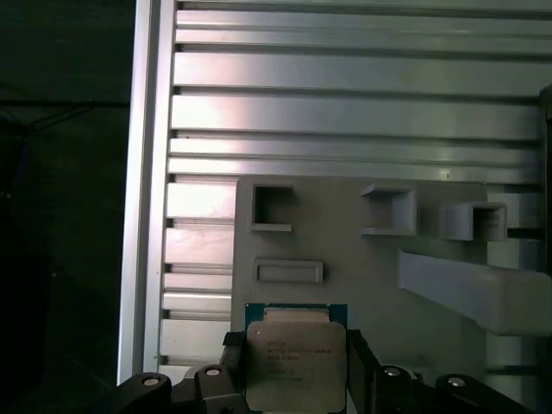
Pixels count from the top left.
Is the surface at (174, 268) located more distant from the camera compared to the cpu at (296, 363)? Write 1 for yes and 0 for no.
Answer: 1
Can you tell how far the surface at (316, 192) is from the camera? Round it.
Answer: ~12 inches.
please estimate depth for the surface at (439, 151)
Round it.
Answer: ~12 inches.
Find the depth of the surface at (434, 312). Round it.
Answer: ~11 inches.
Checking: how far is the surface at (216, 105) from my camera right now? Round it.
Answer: ~12 inches.
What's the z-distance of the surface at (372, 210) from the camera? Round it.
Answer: ~12 inches.
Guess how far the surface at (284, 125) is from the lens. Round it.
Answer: ~12 inches.
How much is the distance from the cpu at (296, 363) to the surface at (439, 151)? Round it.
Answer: ~10 inches.
